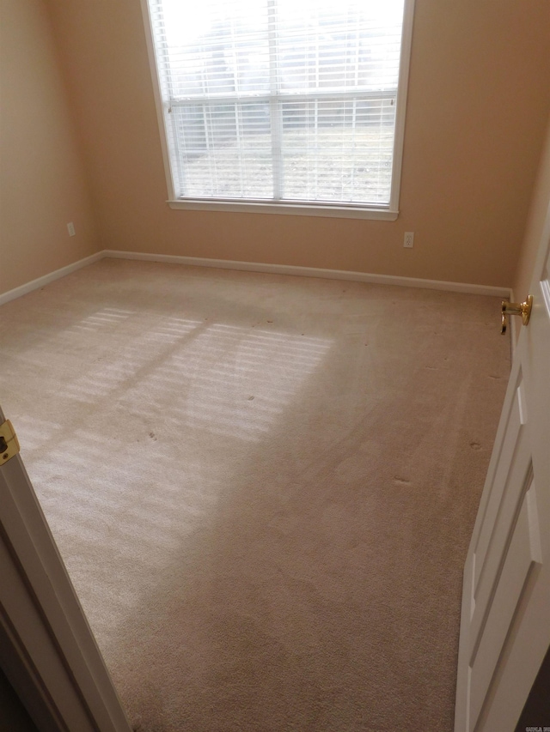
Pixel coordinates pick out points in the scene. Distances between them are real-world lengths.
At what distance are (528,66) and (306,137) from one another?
139 cm

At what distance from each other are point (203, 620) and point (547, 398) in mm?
1175

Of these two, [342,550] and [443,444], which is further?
[443,444]

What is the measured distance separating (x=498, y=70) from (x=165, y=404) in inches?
104

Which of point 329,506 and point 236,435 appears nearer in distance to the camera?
point 329,506

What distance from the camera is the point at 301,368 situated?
2627 mm

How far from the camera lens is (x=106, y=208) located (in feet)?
14.1

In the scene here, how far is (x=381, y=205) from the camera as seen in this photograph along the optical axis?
3.38 m

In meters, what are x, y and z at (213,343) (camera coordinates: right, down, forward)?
(-0.38, -0.14, 2.91)

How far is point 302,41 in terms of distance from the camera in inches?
122

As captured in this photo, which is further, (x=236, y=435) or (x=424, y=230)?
(x=424, y=230)

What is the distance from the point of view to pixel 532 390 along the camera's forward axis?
0.82 meters

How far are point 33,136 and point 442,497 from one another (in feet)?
12.5

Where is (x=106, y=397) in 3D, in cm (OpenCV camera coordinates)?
(-86, 16, 246)

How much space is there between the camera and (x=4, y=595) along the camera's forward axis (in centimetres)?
66

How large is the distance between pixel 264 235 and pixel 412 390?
200 cm

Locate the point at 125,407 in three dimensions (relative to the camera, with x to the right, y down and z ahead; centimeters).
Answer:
(-75, 21, 238)

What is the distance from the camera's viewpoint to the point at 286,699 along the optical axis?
1208mm

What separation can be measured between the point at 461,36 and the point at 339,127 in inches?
33.6

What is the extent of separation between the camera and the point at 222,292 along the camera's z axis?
3.64 meters

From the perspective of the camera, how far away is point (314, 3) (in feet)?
9.74

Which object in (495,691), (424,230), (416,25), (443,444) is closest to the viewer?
(495,691)

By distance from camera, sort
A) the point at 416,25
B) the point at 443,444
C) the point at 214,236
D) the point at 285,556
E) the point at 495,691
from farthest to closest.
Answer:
the point at 214,236 > the point at 416,25 > the point at 443,444 > the point at 285,556 > the point at 495,691
